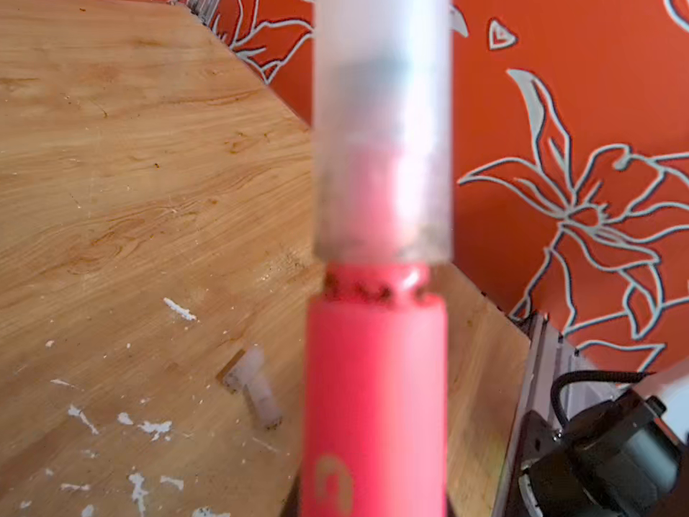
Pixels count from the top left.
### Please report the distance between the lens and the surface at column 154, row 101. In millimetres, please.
approx. 543 millimetres

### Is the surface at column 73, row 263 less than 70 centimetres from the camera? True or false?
true

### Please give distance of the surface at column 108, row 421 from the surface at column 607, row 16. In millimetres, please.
approx. 652 millimetres

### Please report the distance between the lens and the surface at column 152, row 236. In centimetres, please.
approx. 42.0 centimetres

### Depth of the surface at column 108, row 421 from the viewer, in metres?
approx. 0.312 metres

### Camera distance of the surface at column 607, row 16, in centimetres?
approx. 56.6 centimetres

